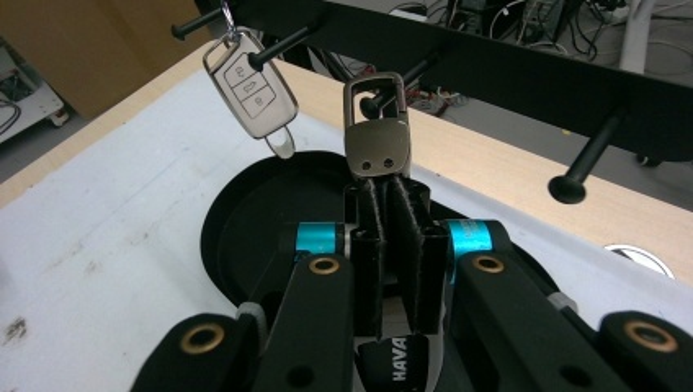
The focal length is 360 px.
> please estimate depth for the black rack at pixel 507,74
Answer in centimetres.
Somewhere near 12.5 cm.
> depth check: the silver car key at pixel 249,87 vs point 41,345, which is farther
Probably point 41,345.
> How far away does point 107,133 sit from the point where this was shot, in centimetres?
Somewhere near 47.6 cm.
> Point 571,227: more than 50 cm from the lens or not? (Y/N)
N
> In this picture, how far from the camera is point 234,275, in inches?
Estimated at 12.0 in.
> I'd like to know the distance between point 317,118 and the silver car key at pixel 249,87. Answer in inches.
Best guess: 8.0 in.
